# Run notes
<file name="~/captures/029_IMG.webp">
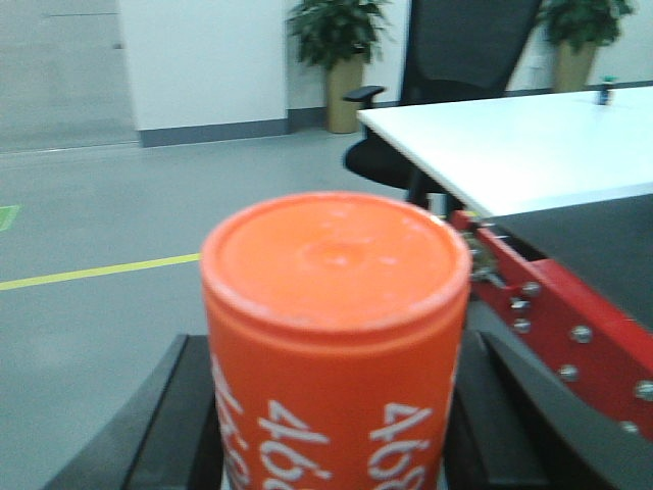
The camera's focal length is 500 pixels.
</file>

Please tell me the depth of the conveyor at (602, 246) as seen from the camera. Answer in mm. 674 millimeters.
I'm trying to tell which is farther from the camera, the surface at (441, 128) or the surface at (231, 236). The surface at (441, 128).
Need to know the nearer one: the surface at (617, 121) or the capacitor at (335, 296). The capacitor at (335, 296).
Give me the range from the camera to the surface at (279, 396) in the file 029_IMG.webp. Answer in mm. 74 millimeters.
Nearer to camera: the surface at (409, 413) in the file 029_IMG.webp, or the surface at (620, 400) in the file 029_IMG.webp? The surface at (409, 413) in the file 029_IMG.webp.
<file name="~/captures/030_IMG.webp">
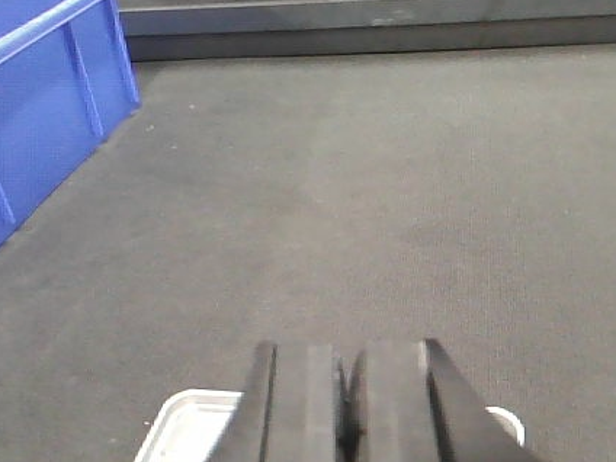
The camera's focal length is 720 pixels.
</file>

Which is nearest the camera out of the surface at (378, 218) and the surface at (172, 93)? The surface at (378, 218).
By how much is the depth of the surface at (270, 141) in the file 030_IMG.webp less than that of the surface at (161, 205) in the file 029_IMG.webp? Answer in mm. 2044 millimeters.
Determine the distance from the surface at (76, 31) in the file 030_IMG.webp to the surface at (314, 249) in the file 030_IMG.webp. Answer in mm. 394 millimeters.
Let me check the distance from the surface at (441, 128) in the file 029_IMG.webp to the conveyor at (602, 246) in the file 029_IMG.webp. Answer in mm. 684 millimeters.
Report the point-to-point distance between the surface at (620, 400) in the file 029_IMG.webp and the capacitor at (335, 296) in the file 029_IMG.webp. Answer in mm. 517 millimeters.
